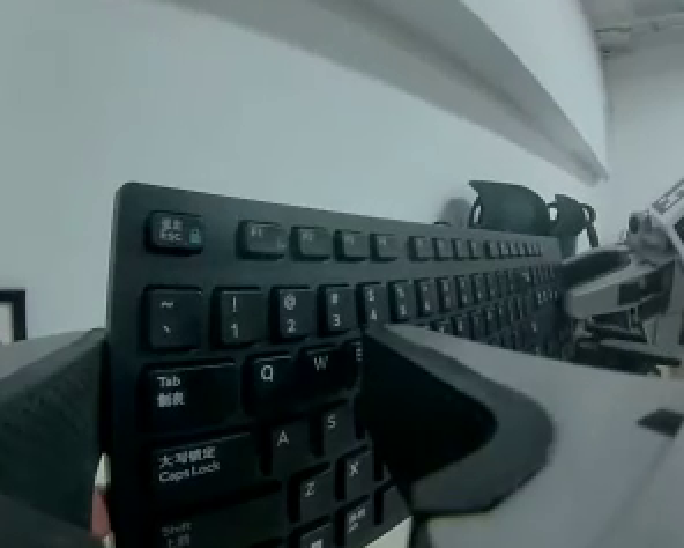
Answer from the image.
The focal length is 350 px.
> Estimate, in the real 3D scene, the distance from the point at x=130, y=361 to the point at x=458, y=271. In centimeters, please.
14.2 cm
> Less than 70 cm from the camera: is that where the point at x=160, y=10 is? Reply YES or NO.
YES
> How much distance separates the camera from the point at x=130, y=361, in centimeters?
8.9 cm
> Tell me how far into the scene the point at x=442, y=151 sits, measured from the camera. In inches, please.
35.7 in
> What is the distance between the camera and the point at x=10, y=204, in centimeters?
26.7 cm
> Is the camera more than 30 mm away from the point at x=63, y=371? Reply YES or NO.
YES
